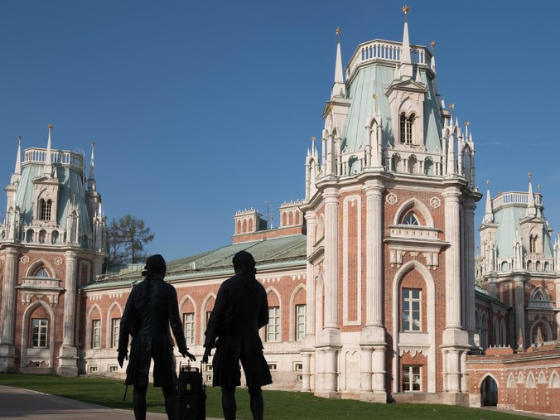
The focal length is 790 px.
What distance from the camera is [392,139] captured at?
42.0 meters

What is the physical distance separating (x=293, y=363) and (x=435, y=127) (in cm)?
1800

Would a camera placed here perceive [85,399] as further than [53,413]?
Yes

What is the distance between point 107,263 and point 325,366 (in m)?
34.4

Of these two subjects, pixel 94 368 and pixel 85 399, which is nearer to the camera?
pixel 85 399

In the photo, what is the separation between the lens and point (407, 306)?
132ft

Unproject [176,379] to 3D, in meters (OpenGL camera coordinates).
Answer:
(-1.67, -2.75, -12.76)

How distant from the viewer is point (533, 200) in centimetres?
7263

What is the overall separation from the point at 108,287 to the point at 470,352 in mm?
31136

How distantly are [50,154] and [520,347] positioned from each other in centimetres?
4110

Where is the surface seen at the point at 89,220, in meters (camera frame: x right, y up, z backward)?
(-15.93, -0.90, -66.33)

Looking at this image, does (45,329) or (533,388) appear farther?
(45,329)

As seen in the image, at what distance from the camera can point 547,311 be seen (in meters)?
69.8

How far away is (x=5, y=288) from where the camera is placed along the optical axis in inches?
2402

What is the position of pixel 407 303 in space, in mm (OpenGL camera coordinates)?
(6509, -4791, -40211)

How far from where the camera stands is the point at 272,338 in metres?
52.8

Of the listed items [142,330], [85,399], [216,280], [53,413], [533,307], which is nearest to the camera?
[142,330]

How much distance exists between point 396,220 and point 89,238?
32.9m

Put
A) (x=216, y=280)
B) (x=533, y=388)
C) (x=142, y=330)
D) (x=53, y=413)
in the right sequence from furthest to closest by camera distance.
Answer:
(x=216, y=280)
(x=533, y=388)
(x=53, y=413)
(x=142, y=330)

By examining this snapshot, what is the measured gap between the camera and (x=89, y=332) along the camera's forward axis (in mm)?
63631

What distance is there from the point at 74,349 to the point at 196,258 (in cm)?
1189

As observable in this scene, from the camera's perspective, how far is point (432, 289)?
133 ft

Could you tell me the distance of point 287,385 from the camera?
165 ft
